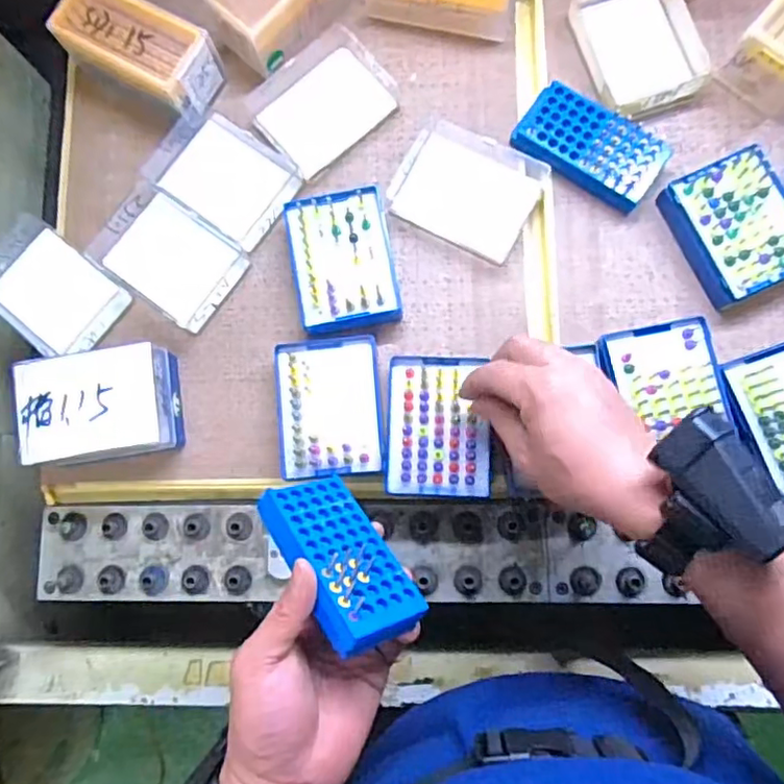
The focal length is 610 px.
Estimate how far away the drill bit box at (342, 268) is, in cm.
48.2
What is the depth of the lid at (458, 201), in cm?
50.0
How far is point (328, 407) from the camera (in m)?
0.461
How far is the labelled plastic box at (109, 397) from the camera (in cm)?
47.3
